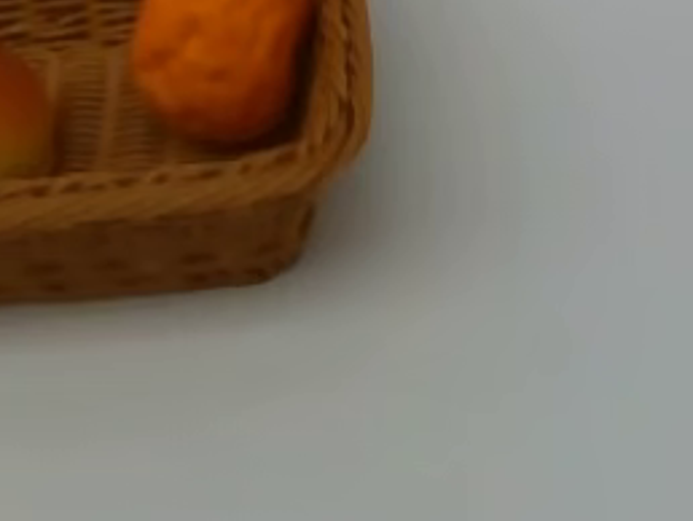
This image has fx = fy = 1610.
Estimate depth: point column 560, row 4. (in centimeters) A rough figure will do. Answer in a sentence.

Measured from the camera, point column 560, row 4 is 66 cm away.

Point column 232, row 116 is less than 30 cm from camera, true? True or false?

False.

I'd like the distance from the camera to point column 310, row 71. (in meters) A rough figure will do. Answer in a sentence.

Looking through the camera, point column 310, row 71 is about 0.57 m away.

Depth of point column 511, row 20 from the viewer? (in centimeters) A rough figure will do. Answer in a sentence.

The range from the camera to point column 511, row 20 is 66 cm.

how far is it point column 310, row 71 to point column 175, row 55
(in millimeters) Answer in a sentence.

In the real scene, point column 310, row 71 and point column 175, row 55 are separated by 52 mm, point to point.

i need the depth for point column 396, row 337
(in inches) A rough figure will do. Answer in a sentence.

Point column 396, row 337 lies at roughly 21 in from the camera.

